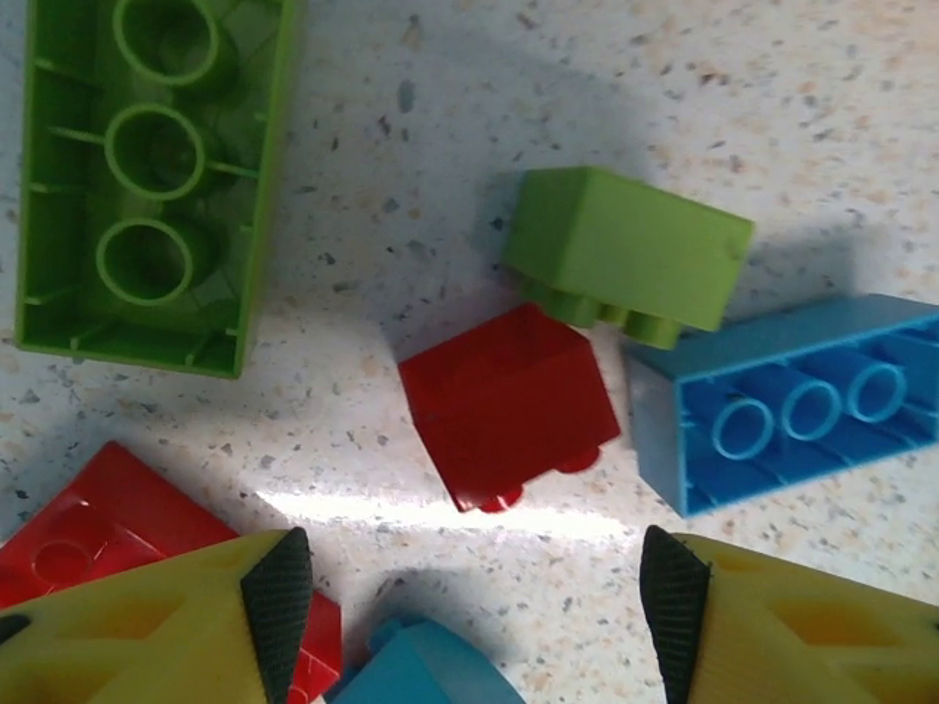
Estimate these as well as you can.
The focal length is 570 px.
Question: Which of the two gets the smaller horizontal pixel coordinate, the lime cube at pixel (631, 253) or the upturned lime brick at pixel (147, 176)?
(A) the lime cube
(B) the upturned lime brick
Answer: (B)

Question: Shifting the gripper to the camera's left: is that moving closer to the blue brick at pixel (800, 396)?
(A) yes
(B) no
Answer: (B)

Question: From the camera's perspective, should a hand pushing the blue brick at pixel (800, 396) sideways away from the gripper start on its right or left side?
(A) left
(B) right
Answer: (A)

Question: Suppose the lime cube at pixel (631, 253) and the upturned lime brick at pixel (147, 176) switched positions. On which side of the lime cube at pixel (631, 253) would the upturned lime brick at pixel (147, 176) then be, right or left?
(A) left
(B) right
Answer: (B)

